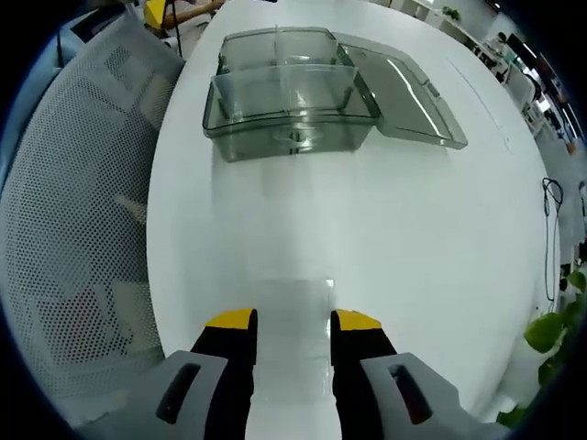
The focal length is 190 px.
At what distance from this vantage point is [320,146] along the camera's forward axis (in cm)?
13.8

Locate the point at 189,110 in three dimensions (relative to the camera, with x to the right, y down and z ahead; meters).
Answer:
(-0.112, -0.122, 0.159)

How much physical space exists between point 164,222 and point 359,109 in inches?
7.20

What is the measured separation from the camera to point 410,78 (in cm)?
14.7

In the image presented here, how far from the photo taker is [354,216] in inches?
5.48

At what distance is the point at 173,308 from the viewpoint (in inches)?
4.83

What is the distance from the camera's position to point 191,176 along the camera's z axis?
0.144m

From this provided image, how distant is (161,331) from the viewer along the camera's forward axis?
0.386ft

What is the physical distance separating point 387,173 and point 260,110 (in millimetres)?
126

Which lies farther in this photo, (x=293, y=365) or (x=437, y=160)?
(x=437, y=160)

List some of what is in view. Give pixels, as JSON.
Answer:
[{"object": "faint flat clear rectangle", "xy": [293, 292]}]

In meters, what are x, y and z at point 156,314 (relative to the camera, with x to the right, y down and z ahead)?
(-0.117, 0.077, 0.120)

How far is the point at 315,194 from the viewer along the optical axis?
0.466 feet

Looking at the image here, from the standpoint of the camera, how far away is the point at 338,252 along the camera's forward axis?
0.134 metres

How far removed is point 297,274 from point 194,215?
9.0cm

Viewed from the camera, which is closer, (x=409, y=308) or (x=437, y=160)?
(x=409, y=308)

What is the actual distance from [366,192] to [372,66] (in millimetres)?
148
